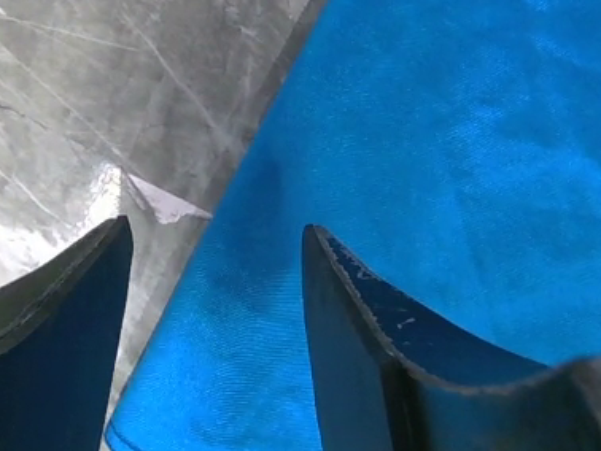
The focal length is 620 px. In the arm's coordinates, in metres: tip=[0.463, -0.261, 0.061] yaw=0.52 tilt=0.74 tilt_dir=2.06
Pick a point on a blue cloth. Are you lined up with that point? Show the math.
Blue cloth: pixel (512, 110)
Going straight down, the gripper lands at: (218, 201)
Gap right in the image ≈ 0.088 m
Gap up in the image ≈ 0.028 m
Image right, in the arm's axes = (cos(yaw), sin(yaw)) = (cos(0.52), sin(0.52)) = (0.868, 0.497)
Image up, in the arm's axes = (-sin(yaw), cos(yaw)) = (-0.497, 0.868)
Move = gap right × image right + gap up × image up = 0.088 × (0.868, 0.497) + 0.028 × (-0.497, 0.868) = (0.062, 0.068) m
Goal = tip + move = (0.463, -0.261) + (0.062, 0.068) = (0.525, -0.193) m
Distance to move = √(0.062² + 0.068²) = 0.092 m
Lined up (within 0.02 m)? 0.092 ≥ 0.02, so no
